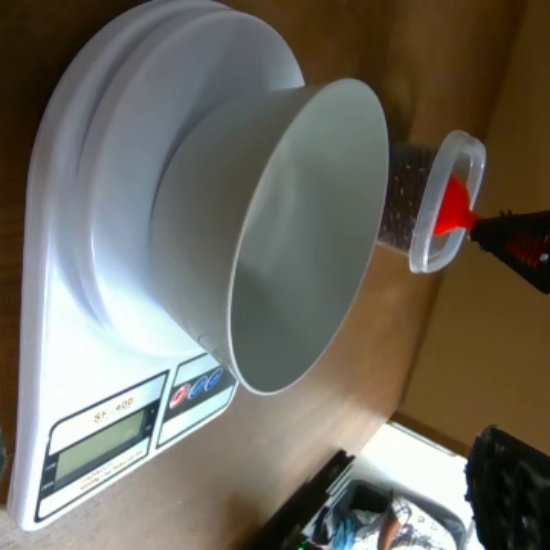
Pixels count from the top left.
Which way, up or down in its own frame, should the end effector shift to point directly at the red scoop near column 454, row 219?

down

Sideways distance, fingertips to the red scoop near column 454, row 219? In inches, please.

7.3 to the right

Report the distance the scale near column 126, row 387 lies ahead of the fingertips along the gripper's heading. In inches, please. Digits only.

4.1

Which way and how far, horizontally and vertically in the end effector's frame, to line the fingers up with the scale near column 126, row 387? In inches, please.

2.0 to the left, 2.7 down

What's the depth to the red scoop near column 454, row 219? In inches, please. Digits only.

17.2

